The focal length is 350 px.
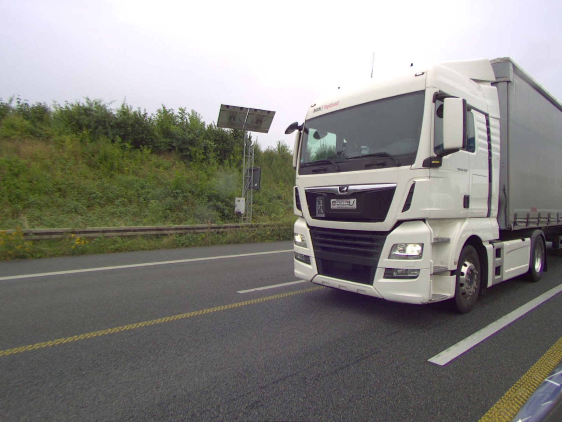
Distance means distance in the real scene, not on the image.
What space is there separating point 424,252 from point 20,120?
67.5ft

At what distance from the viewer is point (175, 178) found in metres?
19.6

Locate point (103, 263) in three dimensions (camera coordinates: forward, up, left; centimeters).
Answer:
(881, -129, 450)

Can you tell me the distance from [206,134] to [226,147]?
1.65 m

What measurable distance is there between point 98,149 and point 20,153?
338cm

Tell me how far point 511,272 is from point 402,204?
3216 millimetres

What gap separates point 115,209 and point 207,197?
5.27 m

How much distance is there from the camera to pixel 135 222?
12750 millimetres

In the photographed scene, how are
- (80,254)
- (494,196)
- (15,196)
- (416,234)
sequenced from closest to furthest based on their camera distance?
(416,234)
(494,196)
(80,254)
(15,196)

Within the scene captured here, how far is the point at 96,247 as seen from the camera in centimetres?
1091

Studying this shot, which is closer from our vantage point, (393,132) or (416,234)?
(416,234)

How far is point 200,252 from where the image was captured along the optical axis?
11146mm

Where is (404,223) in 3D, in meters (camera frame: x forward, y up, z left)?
(4.54, -0.16, -1.59)

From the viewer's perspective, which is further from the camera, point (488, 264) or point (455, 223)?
point (488, 264)

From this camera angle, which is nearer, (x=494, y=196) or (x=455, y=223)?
(x=455, y=223)

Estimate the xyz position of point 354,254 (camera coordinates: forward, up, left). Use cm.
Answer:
(499, -59, -105)

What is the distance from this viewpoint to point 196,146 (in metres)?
22.2

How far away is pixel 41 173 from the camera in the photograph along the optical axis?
15629mm

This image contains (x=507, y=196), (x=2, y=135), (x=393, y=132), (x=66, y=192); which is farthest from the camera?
(x=2, y=135)

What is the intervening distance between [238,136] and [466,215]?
23.5m

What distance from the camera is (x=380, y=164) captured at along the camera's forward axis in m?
4.72

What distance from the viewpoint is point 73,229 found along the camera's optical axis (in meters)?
10.8

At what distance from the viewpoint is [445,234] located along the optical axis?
4.87 meters
